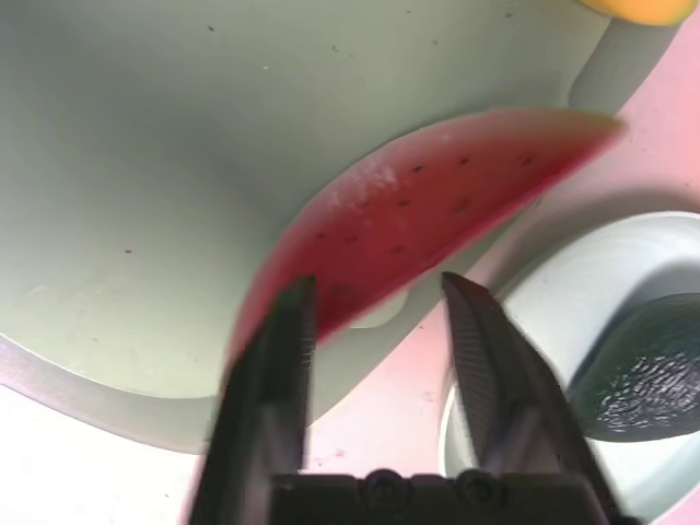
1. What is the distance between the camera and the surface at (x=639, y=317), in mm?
200 mm.
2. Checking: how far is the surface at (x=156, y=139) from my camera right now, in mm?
151 mm.
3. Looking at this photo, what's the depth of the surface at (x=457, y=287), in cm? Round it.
11 cm.
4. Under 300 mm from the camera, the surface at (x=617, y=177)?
Yep.
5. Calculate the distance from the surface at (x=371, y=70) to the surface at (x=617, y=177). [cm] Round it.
12 cm.
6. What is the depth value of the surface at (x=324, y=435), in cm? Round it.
20 cm.
